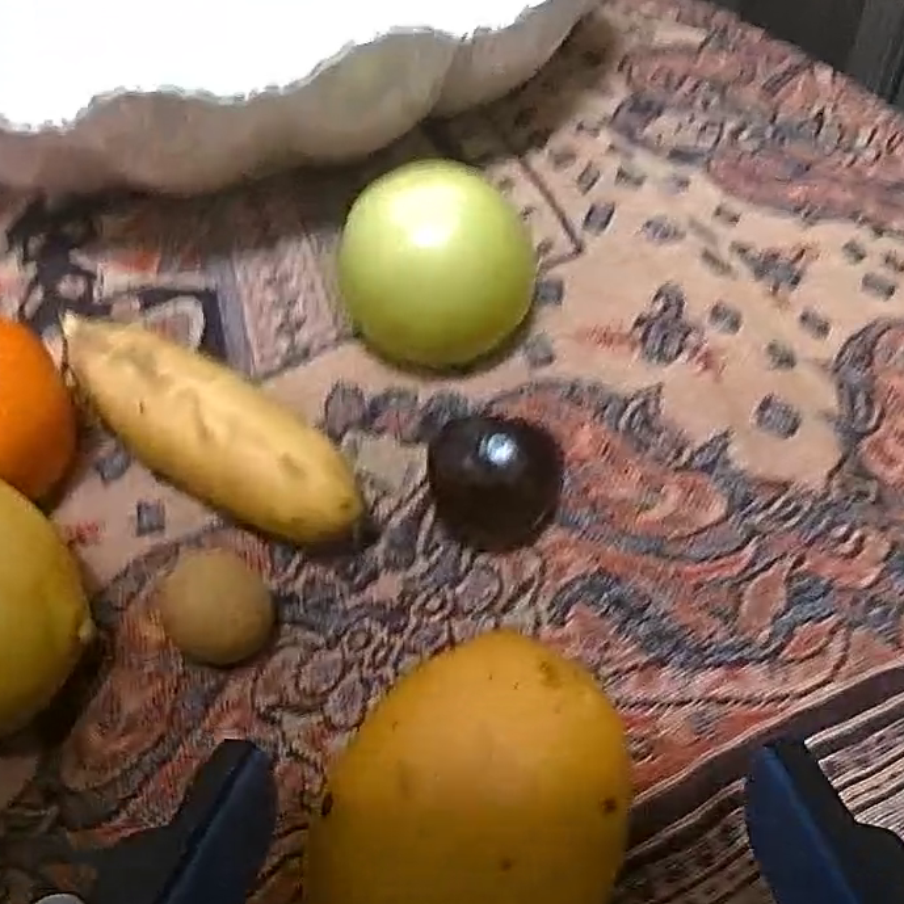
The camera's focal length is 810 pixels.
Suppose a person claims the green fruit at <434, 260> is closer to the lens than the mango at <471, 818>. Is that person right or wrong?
wrong
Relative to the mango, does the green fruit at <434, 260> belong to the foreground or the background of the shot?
the background
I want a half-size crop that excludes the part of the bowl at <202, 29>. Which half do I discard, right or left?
left
